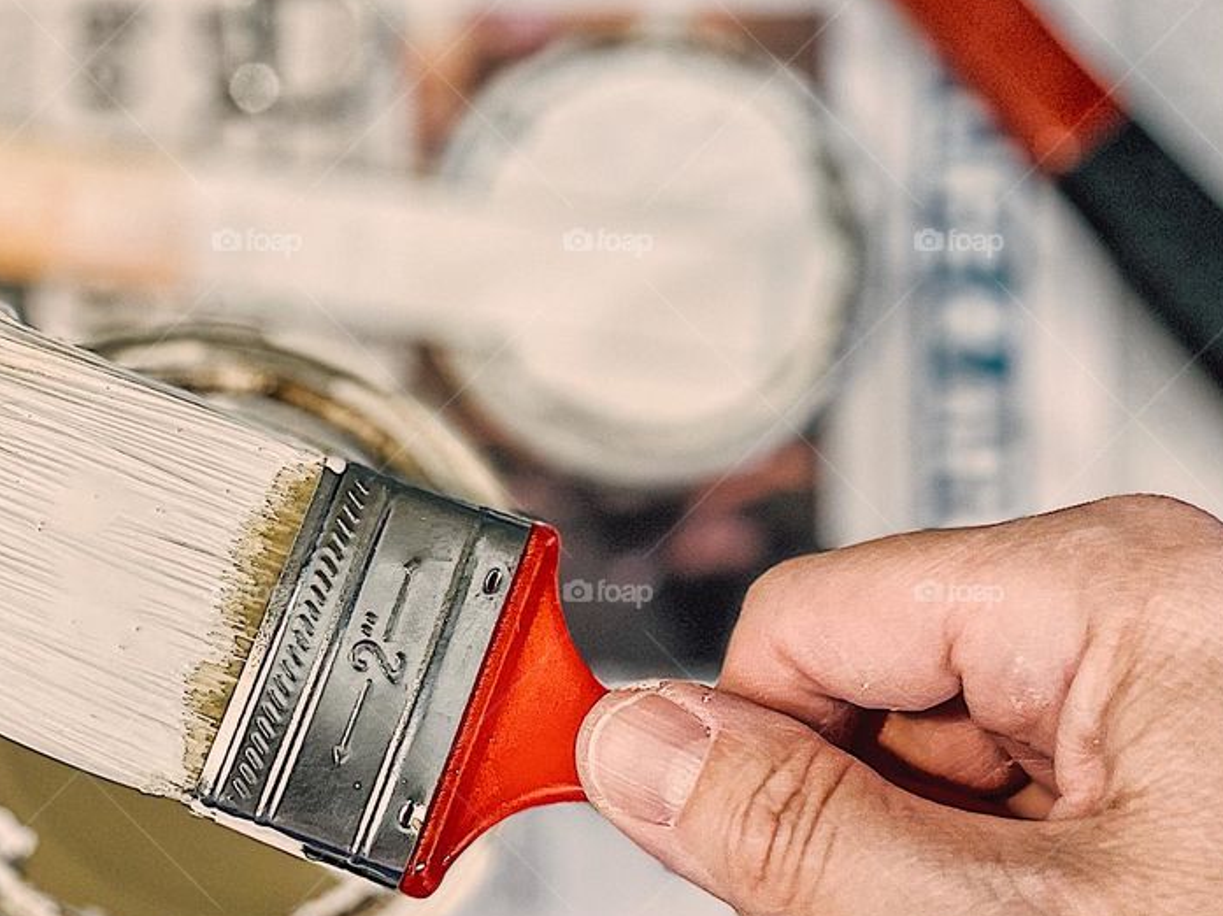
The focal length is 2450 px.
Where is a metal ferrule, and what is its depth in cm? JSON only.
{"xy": [362, 669], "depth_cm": 32.8}
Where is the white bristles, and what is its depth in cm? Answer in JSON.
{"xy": [67, 553], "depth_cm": 33.5}
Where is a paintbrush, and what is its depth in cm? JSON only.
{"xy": [211, 611], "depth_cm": 33.1}
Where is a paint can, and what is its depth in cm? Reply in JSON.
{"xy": [134, 850], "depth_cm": 35.8}
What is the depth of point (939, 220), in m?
0.436
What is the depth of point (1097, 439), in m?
0.436
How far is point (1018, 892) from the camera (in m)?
0.316
